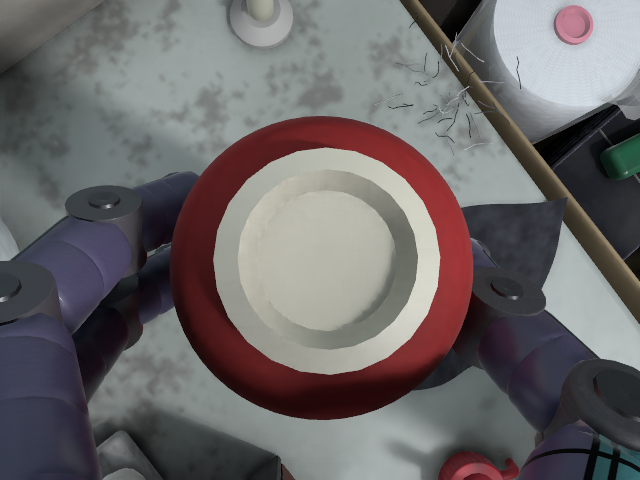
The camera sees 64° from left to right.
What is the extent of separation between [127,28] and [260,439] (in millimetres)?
243

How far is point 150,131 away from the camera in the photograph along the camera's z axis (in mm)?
290

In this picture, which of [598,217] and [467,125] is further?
[598,217]

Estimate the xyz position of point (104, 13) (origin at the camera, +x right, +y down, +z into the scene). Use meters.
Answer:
(-0.122, -0.129, 0.292)

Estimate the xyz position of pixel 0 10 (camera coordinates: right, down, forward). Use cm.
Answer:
(-15.4, -11.1, 24.7)

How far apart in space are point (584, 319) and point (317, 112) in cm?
19.7

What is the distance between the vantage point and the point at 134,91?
0.291 m

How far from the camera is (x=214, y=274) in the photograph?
0.215 ft

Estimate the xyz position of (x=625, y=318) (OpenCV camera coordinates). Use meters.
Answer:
(0.179, 0.046, 0.301)

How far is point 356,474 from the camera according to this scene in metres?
0.287

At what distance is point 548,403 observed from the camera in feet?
0.218

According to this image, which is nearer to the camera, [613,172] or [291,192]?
[291,192]

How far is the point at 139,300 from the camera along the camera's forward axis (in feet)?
0.278

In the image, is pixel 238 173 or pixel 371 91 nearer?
pixel 238 173

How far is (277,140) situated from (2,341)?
39 mm

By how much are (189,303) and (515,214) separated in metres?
0.267

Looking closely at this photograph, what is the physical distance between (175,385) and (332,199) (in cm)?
24.7

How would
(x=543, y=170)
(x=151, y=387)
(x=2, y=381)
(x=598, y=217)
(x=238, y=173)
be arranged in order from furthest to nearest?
(x=598, y=217)
(x=543, y=170)
(x=151, y=387)
(x=238, y=173)
(x=2, y=381)

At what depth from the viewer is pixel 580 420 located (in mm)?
60

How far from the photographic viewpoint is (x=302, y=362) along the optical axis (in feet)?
0.202

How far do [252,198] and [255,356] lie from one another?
20mm

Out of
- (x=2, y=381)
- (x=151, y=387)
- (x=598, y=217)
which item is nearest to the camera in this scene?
(x=2, y=381)

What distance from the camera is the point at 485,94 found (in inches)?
15.28
